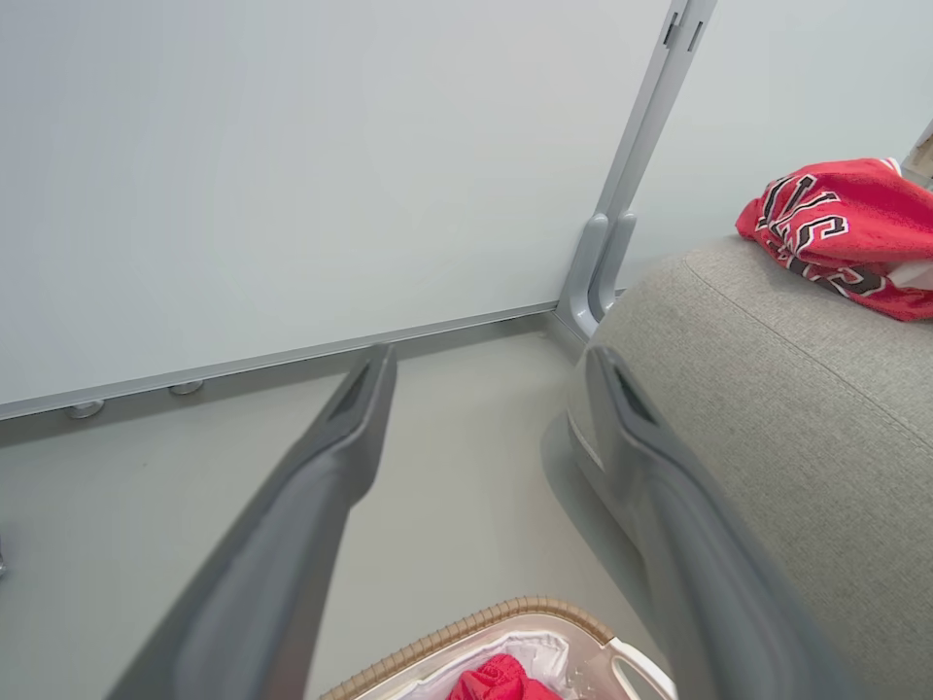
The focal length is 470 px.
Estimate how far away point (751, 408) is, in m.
0.350
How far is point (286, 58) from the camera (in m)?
0.382
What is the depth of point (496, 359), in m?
0.756
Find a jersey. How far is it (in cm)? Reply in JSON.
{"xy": [856, 229], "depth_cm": 34.2}
